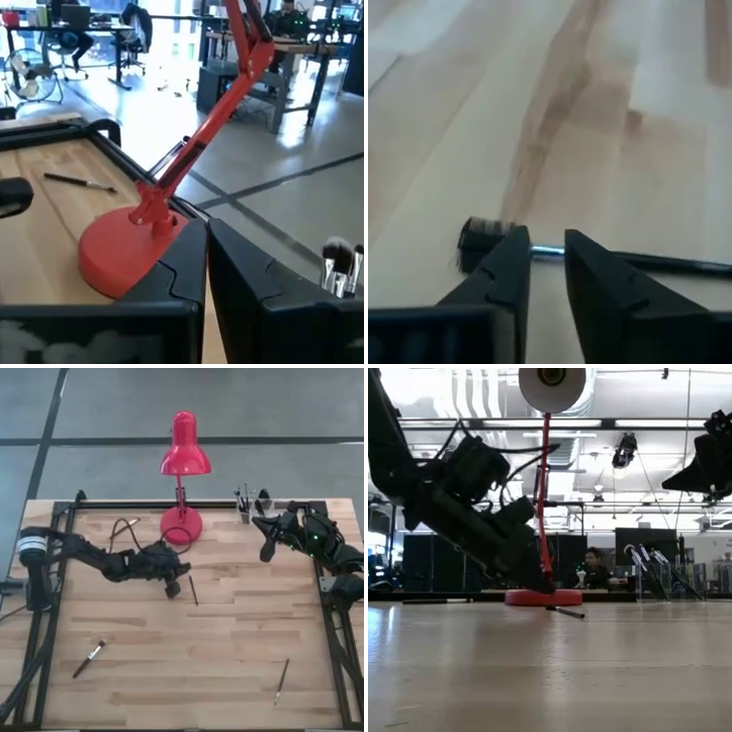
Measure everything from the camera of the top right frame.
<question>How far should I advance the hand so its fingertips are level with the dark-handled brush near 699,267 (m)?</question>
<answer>0.016 m.</answer>
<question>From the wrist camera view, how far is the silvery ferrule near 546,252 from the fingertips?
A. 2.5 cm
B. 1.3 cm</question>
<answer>A</answer>
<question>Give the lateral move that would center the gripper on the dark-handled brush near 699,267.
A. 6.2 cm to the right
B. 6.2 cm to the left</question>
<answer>A</answer>
